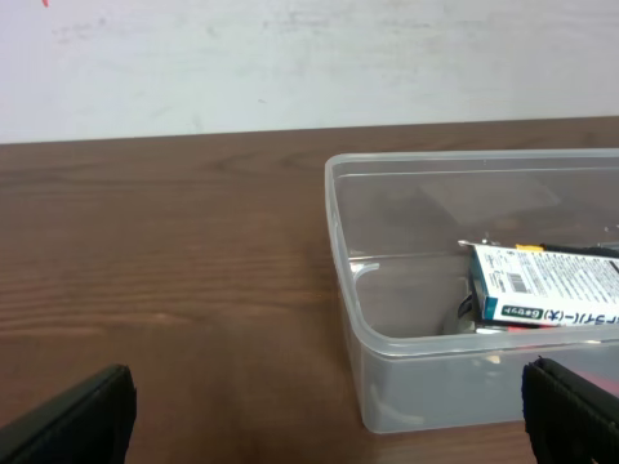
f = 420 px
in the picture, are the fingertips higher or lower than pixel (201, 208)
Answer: lower
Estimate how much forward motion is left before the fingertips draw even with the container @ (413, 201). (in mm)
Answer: 257 millimeters
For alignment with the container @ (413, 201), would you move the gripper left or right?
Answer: right
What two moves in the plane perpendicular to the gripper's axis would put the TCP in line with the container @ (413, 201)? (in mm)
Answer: right by 59 millimeters, down by 60 millimeters
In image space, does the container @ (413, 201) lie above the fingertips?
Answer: yes
